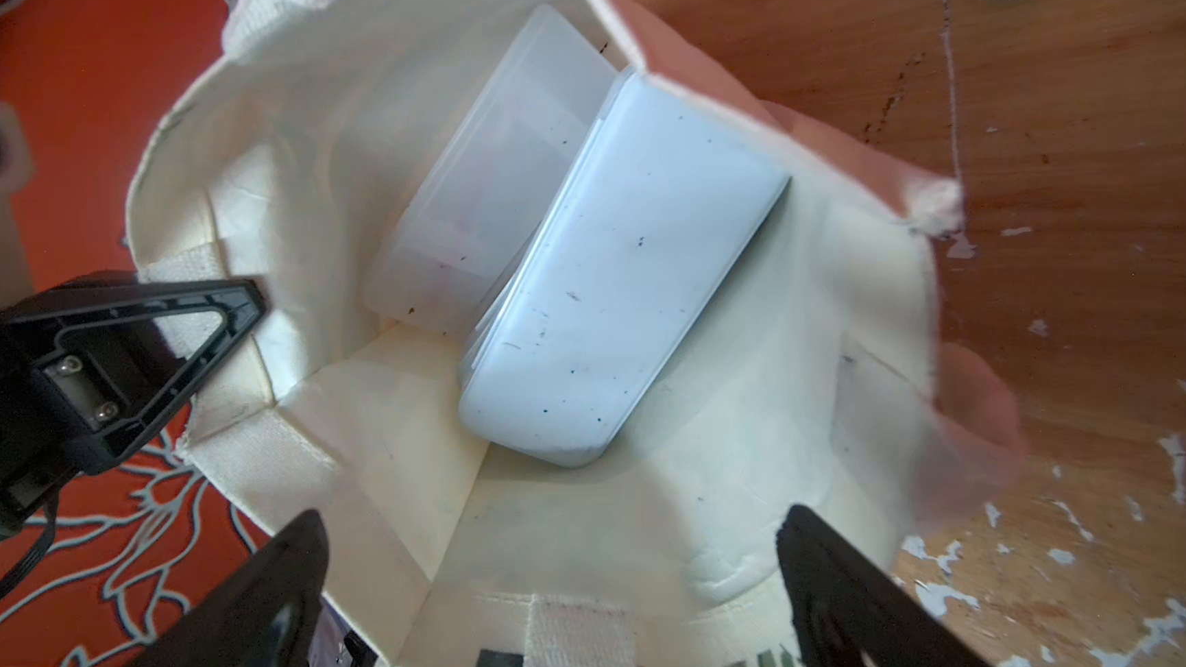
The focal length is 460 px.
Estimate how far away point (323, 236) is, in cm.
22.9
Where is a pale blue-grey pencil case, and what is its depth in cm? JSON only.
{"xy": [624, 295], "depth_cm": 22.7}
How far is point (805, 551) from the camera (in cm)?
8.9
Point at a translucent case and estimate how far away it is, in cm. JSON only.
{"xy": [502, 167], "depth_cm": 26.2}
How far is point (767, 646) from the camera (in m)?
0.156
